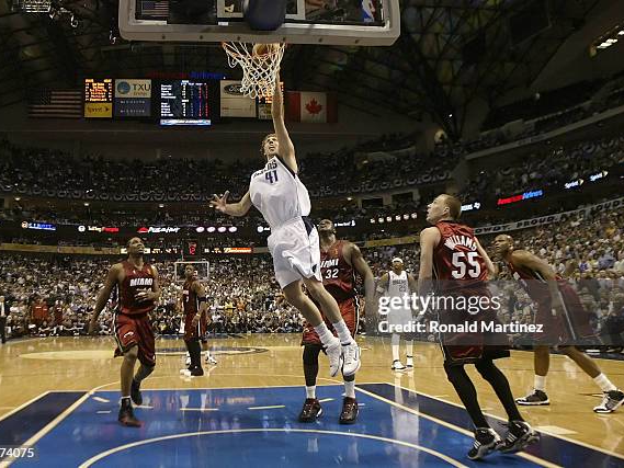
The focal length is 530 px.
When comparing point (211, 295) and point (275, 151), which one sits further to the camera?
point (211, 295)

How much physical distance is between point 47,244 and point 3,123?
958cm

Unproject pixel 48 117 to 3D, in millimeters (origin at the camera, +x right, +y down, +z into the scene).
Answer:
(-13876, -6128, 27674)

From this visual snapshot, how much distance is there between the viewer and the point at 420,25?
2922cm

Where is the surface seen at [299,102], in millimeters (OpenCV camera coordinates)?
(-705, -7657, 30743)

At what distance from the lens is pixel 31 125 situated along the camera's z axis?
38474mm

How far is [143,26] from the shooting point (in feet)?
16.5

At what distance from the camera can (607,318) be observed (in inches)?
464

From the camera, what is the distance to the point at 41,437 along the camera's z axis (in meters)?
4.62

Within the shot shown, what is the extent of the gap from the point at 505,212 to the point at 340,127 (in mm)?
14443

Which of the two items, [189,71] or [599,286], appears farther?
[189,71]

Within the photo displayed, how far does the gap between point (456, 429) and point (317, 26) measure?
4.13 metres

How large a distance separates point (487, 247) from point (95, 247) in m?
26.3

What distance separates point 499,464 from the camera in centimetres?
385

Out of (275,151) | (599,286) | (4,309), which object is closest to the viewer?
(275,151)

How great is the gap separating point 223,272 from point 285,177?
108 feet

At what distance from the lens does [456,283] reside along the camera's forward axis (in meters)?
4.36

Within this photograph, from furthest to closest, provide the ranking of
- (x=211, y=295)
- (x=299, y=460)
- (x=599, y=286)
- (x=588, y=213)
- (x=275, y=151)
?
(x=211, y=295)
(x=588, y=213)
(x=599, y=286)
(x=275, y=151)
(x=299, y=460)

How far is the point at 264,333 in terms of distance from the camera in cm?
2769

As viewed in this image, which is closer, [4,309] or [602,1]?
[4,309]

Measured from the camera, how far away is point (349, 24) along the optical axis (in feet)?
17.6

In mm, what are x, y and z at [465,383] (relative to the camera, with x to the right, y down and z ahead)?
(1207, 1173, 4173)

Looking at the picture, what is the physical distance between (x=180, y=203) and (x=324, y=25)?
34805mm
